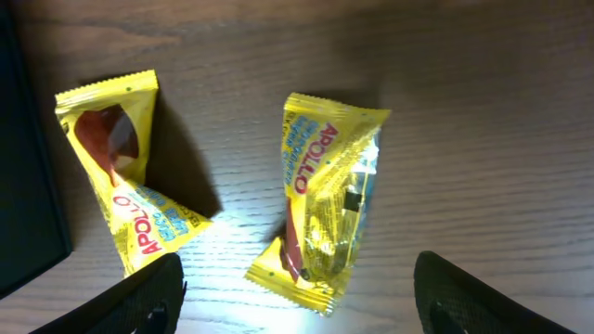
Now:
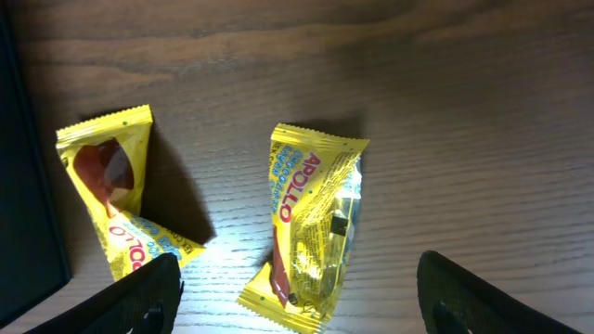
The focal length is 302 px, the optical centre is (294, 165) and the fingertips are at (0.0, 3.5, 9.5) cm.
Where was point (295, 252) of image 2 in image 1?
[307, 227]
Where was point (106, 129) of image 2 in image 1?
[108, 94]
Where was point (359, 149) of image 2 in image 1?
[379, 120]
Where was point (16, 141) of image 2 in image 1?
[11, 104]
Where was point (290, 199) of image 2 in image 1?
[307, 169]
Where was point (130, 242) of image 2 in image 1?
[135, 213]
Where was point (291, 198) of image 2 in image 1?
[308, 168]
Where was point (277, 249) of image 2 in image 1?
[290, 221]
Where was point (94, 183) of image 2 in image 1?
[96, 150]
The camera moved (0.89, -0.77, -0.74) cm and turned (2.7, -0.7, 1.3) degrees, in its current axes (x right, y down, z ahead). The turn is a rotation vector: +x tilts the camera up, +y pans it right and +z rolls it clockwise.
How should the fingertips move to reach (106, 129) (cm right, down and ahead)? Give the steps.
In image 1: (108, 94)
Lens distortion: small
Without the rotation = (108, 94) rotated by (-2.7, 0.7, -1.3) degrees = (113, 113)
Disparity in y = 113 - 129 = -16 px
Pixels from centre = 113 - 165 = -52 px
Depth = (focal length * move down - pixels from centre * move ahead) / disparity = (302 * (-0.77) - (-52) * (-0.74)) / (-16) = (-232.54 - 38.48) / (-16) = -271.02 / (-16) = 16.9 cm
Right of the camera = (x - centre x) * depth / focal length = (106 - 294) * 16.9 / 302 = -10.5 cm
Down from the camera = (y - centre y) * depth / focal length = (129 - 165) * 16.9 / 302 = -2.0 cm
Offset = (right, down, depth) - fingertips = (-10.5, -2.0, 16.9) - (0.0, 3.5, 9.5) = (-10.5, -5.5, 7.4) cm
Is that point where the fingertips would close? no
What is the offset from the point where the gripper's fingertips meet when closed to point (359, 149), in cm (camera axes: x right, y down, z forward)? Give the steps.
In image 1: (379, 120)
Lens distortion: small
Without the rotation = (379, 120) rotated by (-2.7, 0.7, -1.3) degrees = (382, 132)
Disparity in x = 382 - 359 = 23 px
Pixels from centre = 382 - 294 = 88 px
Depth = (focal length * move right - pixels from centre * move ahead) / disparity = (302 * 0.89 - 88 * (-0.74)) / 23 = (268.78 - (-65.12)) / 23 = 333.9 / 23 = 14.5 cm
Right of the camera = (x - centre x) * depth / focal length = (359 - 294) * 14.5 / 302 = 3.1 cm
Down from the camera = (y - centre y) * depth / focal length = (149 - 165) * 14.5 / 302 = -0.8 cm
Offset = (right, down, depth) - fingertips = (3.1, -0.8, 14.5) - (0.0, 3.5, 9.5) = (3.1, -4.3, 5.0) cm
Is that point where the fingertips would close? no
